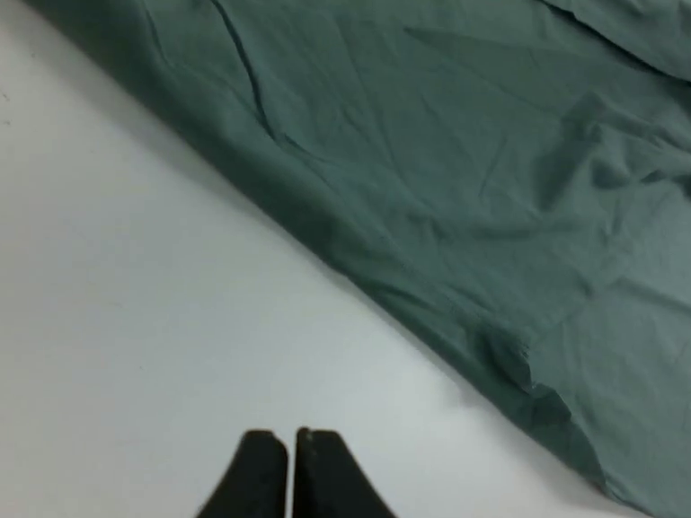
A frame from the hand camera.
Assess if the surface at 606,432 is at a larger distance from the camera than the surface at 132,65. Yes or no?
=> Yes.
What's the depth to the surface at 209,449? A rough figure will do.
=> The depth of the surface at 209,449 is 31 cm.
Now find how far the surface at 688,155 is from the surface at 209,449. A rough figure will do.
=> Measured point to point, the surface at 209,449 and the surface at 688,155 are 42 cm apart.
